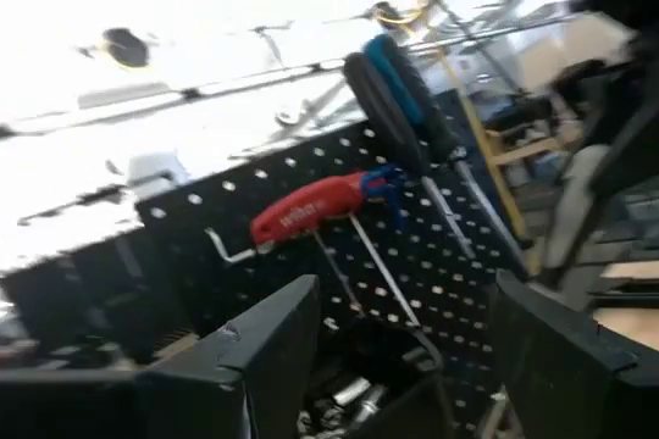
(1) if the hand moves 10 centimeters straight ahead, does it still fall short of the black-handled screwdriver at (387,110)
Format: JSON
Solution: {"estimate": true}
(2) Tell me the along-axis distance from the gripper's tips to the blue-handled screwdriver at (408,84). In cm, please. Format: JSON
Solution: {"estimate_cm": 25.7}
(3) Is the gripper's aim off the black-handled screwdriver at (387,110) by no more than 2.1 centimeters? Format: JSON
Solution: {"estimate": false}
